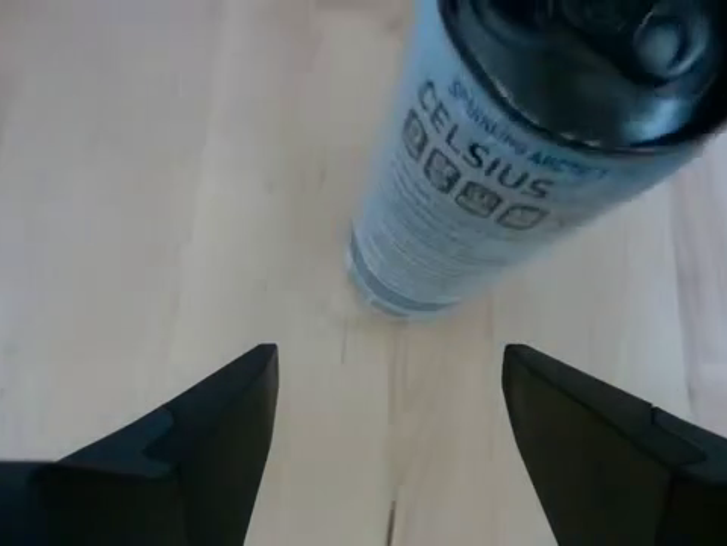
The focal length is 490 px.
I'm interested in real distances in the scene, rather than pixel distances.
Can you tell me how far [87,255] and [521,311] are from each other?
0.197 metres

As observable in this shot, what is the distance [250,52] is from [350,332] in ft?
0.492

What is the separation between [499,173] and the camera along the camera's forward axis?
3.69 inches

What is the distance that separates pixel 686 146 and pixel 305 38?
8.39 inches

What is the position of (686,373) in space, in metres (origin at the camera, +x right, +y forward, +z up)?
(0.149, 0.230, -0.047)

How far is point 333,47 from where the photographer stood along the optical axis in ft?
0.826

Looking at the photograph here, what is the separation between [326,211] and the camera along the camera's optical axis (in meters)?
0.229

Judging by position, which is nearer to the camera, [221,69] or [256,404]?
[256,404]

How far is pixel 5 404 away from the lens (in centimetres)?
19.2

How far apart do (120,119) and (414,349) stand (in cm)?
17.5

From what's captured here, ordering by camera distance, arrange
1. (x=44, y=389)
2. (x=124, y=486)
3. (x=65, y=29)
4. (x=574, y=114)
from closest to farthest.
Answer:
(x=124, y=486), (x=574, y=114), (x=44, y=389), (x=65, y=29)

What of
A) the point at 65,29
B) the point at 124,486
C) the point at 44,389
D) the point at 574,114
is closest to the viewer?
the point at 124,486

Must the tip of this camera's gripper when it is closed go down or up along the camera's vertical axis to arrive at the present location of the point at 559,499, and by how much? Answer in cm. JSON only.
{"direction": "down", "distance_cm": 1.8}

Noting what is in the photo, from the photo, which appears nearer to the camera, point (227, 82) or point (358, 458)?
point (358, 458)

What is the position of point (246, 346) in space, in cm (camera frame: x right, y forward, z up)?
(-5.1, 21.0, -3.2)

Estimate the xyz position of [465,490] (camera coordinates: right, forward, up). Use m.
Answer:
(0.043, 0.206, -0.091)

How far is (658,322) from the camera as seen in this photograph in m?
0.235

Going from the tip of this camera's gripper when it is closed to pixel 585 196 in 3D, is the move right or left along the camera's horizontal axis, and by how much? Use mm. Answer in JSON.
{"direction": "right", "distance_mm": 36}

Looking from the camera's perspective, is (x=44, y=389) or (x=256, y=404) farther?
(x=44, y=389)

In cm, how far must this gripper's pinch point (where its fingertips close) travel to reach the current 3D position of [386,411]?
10.8

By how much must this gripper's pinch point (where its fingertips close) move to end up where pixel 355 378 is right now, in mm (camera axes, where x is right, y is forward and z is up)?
(-9, 102, -25)

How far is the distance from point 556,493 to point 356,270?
0.125 m

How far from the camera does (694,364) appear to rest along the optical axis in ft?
0.760

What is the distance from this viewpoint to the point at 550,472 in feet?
0.282

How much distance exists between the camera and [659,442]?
0.210ft

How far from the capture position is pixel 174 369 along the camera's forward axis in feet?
0.669

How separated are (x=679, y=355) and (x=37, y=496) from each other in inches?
10.31
